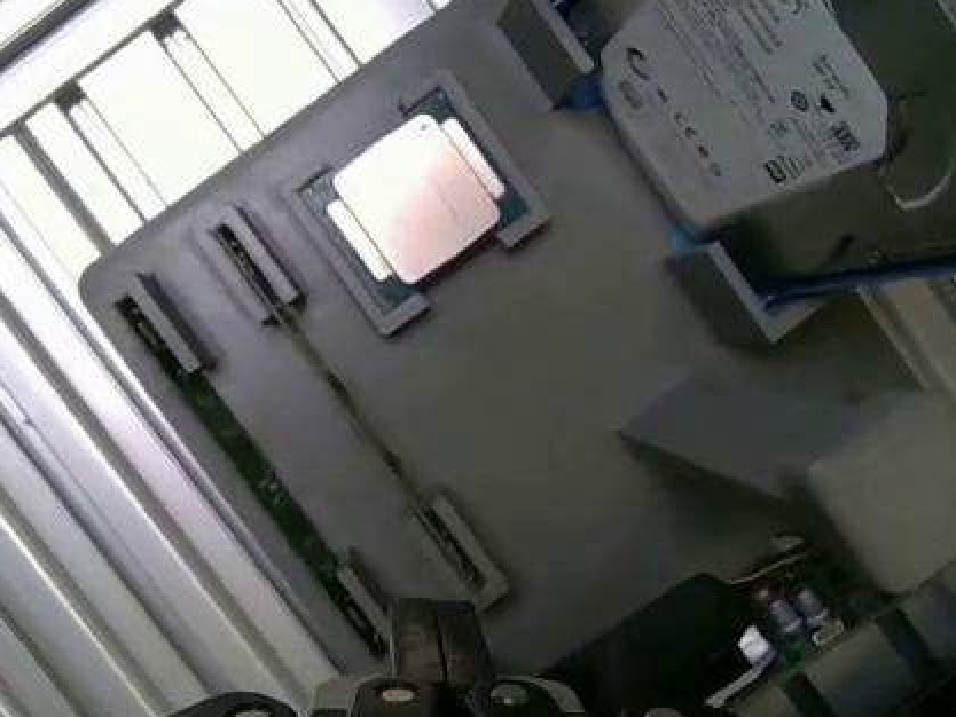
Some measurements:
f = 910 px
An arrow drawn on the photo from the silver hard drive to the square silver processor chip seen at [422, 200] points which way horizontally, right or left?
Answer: left
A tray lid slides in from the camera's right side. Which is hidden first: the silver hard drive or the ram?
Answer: the silver hard drive
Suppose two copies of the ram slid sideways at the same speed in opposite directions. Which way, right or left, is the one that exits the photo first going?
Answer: left
